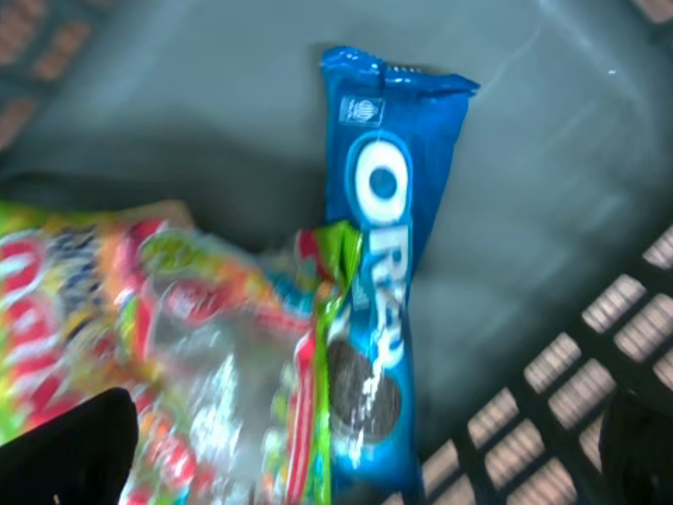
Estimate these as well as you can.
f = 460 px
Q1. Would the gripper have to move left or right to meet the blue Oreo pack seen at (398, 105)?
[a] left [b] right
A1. [b] right

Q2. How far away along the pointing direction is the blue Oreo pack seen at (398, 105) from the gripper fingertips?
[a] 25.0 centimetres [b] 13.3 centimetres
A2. [b] 13.3 centimetres

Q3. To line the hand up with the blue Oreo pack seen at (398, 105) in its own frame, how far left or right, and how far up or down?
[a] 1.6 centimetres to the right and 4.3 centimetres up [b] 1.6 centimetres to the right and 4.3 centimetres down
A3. [a] 1.6 centimetres to the right and 4.3 centimetres up

